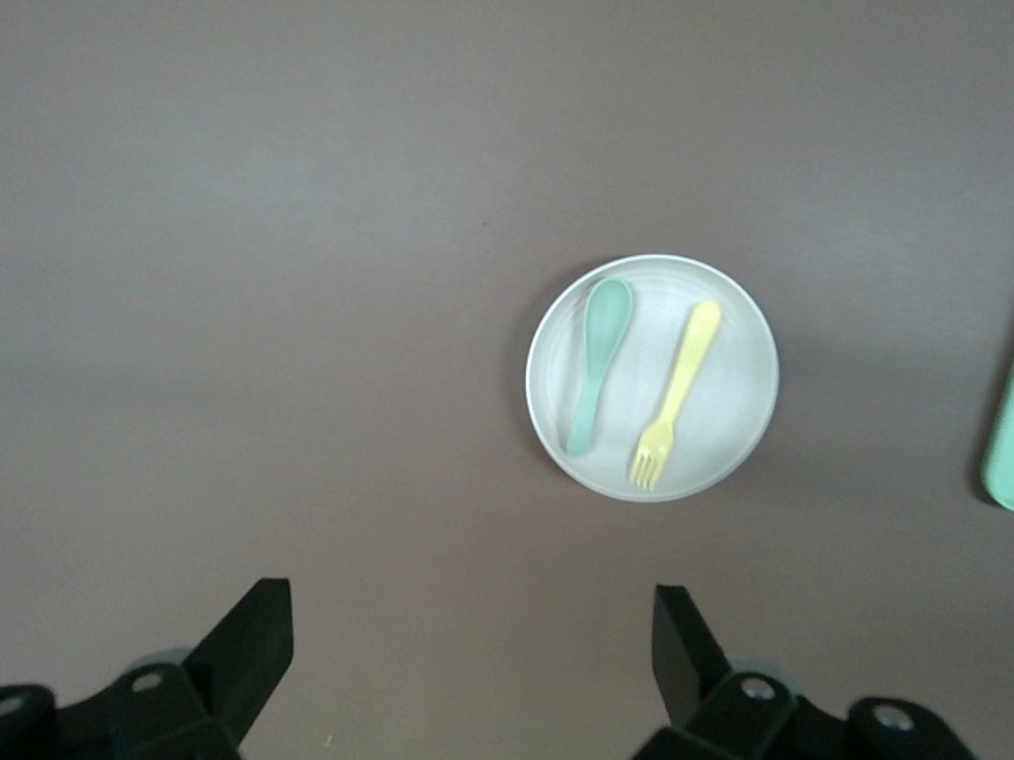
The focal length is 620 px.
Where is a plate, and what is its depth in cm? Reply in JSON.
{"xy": [653, 377], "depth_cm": 50.8}
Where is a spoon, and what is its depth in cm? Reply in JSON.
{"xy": [594, 360], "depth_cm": 49.7}
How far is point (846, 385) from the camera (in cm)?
50.5
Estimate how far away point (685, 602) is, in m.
0.138
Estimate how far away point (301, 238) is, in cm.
49.3
